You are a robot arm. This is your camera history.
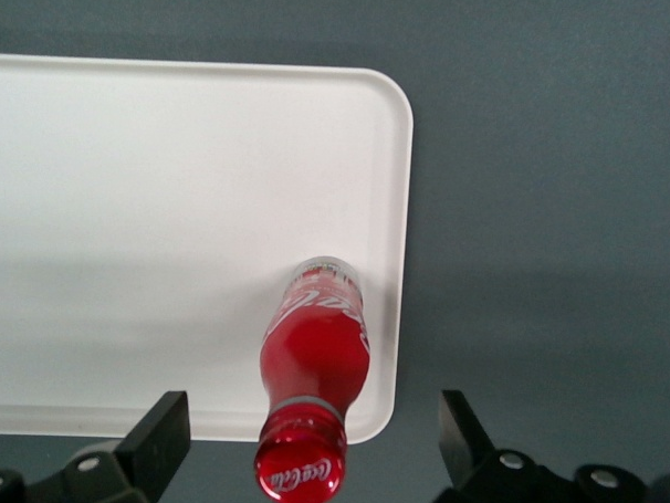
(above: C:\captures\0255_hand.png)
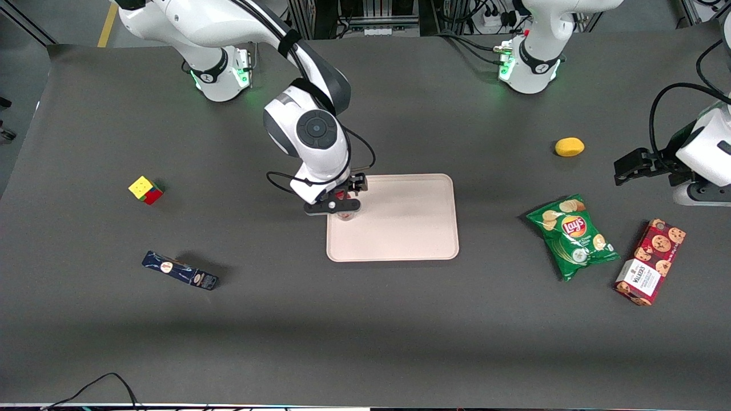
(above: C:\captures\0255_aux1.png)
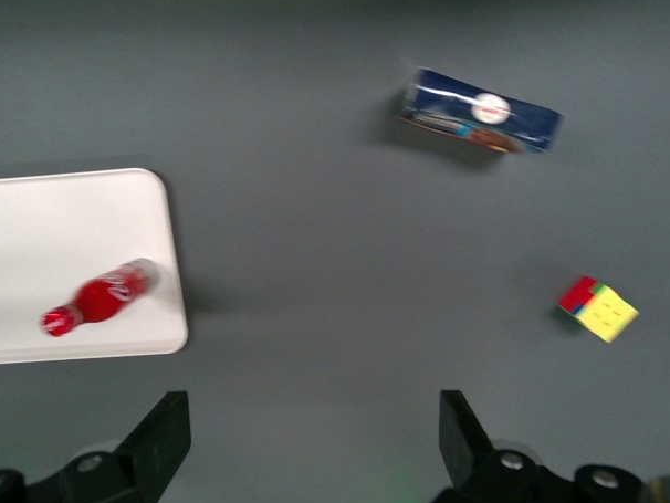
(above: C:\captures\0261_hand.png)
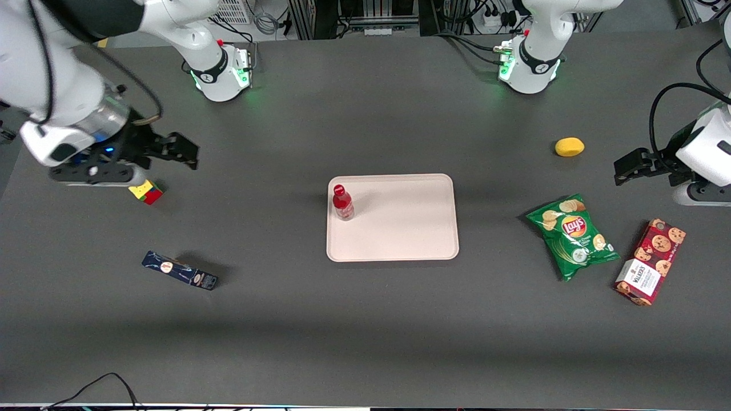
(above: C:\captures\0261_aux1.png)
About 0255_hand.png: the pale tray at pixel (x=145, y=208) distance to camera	12in
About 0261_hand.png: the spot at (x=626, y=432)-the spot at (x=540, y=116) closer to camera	The spot at (x=540, y=116)
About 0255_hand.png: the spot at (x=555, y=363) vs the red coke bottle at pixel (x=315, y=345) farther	The spot at (x=555, y=363)
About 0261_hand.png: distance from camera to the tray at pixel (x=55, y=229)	23in
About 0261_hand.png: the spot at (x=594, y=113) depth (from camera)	22in
